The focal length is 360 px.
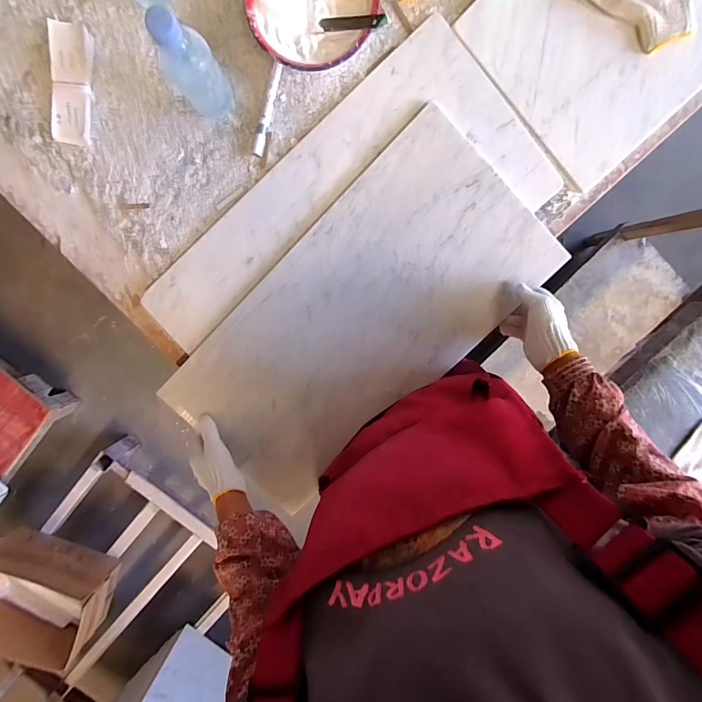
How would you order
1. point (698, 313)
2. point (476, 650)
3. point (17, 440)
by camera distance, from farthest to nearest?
point (17, 440) → point (698, 313) → point (476, 650)

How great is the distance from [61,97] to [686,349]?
3.590 ft

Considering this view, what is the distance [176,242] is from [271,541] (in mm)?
472

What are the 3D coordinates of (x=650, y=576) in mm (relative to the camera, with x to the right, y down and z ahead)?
(147, 111, 178)

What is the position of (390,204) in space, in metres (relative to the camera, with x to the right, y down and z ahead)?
(0.058, -0.216, 0.536)

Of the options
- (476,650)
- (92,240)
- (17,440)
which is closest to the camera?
(476,650)

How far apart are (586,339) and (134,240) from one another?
51.62 inches

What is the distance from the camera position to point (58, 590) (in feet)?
4.52

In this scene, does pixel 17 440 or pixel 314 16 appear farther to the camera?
pixel 17 440

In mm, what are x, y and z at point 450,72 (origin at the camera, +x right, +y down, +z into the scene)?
(141, -397, 518)

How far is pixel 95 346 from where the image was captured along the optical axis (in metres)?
1.49

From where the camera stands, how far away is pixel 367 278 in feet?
1.82

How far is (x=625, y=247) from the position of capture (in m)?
1.17

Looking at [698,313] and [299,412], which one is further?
[698,313]

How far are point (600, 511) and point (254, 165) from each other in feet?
1.92

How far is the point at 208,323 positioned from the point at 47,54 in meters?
0.45

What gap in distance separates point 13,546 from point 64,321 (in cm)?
82.1

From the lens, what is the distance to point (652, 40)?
0.50 metres

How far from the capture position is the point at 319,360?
581 mm

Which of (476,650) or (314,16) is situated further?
(314,16)

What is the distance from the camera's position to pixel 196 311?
0.58 metres

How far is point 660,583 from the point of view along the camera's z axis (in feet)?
0.57

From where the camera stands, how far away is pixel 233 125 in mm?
542
